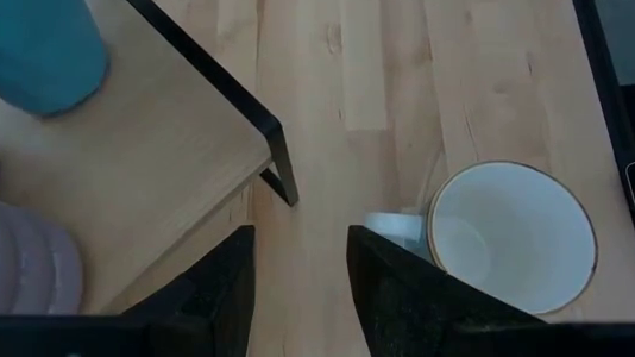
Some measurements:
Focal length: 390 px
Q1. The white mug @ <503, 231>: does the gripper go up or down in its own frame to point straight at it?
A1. down

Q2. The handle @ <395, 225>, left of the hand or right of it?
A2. right

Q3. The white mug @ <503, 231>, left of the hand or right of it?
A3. right

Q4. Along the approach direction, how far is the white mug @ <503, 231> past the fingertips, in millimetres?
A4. 139mm

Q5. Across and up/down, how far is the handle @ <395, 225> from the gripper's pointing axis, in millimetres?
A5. 71mm right, 60mm down

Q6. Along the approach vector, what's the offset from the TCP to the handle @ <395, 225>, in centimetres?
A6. 13.3cm

